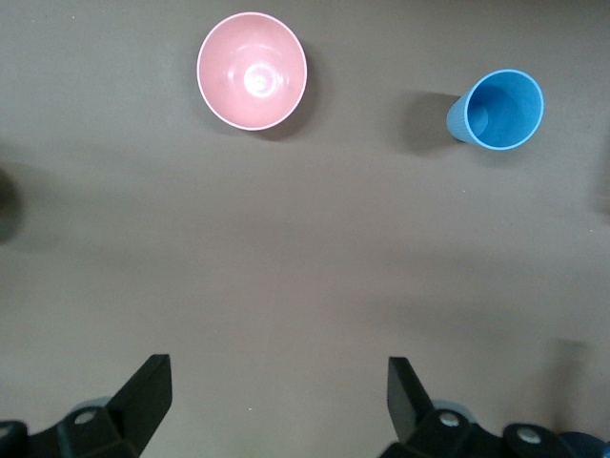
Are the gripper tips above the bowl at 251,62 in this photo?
no
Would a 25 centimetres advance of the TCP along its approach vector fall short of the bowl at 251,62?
yes
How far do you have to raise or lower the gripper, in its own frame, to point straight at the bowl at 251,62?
up: 24.2 centimetres
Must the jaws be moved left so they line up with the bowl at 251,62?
yes
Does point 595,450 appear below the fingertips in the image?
yes
